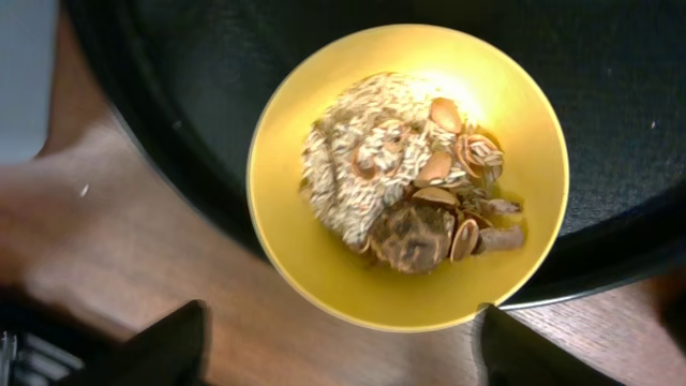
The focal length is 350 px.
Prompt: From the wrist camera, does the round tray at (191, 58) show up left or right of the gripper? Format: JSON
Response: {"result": "left"}

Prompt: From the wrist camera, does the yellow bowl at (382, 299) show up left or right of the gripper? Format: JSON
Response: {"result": "right"}

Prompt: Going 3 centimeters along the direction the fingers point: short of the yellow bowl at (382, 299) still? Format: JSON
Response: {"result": true}

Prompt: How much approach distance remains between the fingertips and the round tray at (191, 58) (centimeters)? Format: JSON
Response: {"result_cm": 12.4}

